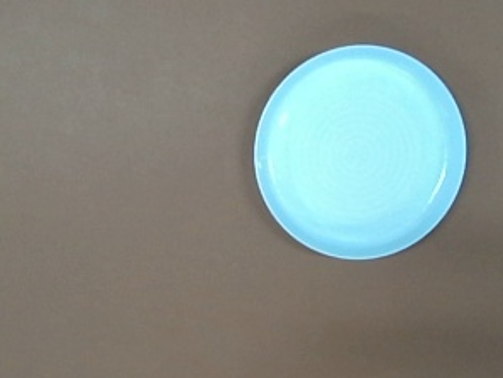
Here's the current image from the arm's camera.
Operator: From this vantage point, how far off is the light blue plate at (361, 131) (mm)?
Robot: 582 millimetres.
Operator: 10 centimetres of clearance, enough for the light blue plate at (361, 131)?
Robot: Nope.
